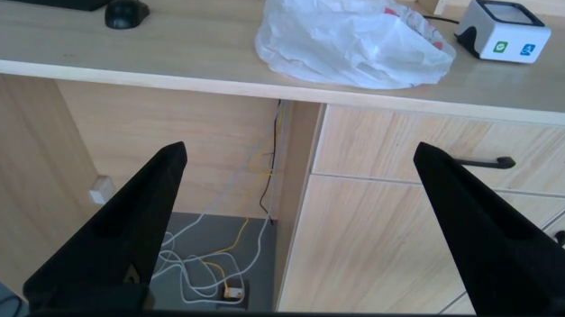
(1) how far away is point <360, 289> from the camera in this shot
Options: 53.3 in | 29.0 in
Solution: 29.0 in
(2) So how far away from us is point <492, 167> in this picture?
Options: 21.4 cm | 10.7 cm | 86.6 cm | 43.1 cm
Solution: 43.1 cm
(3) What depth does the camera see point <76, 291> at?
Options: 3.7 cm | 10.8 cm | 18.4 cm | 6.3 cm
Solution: 6.3 cm
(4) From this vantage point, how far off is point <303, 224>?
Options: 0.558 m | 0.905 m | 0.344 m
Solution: 0.558 m
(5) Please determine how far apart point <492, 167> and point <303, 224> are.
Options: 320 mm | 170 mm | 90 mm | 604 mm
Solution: 320 mm
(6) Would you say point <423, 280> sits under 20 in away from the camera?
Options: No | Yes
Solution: No
